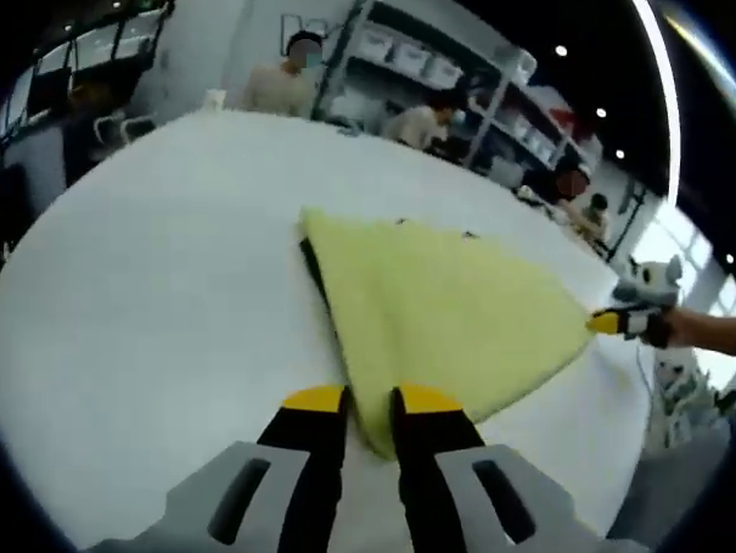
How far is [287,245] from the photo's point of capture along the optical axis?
21.0cm

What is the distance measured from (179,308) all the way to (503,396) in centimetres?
21.7

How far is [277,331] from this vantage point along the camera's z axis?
0.145 meters

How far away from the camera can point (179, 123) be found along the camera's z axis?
42.7 centimetres

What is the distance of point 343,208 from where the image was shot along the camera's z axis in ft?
0.983

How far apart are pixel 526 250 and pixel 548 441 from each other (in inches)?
16.55

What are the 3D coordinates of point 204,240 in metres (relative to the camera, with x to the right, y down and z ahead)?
(-0.132, -0.029, 0.178)

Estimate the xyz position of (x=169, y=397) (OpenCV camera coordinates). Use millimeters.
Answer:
(-97, 59, 88)

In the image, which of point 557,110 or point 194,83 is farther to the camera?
point 557,110

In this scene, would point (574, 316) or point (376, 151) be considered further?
point (376, 151)

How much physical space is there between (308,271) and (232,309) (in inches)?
2.70

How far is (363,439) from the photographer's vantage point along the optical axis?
11.1 centimetres

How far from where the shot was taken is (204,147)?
1.086 ft

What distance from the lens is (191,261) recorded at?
15.7 cm

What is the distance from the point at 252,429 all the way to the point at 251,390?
0.069ft

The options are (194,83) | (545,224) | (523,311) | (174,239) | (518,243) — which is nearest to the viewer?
(174,239)

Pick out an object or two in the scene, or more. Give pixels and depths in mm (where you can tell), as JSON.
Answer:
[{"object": "yellow garment", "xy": [443, 309], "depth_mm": 192}, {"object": "white table", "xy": [131, 285]}]

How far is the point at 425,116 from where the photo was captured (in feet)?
4.506
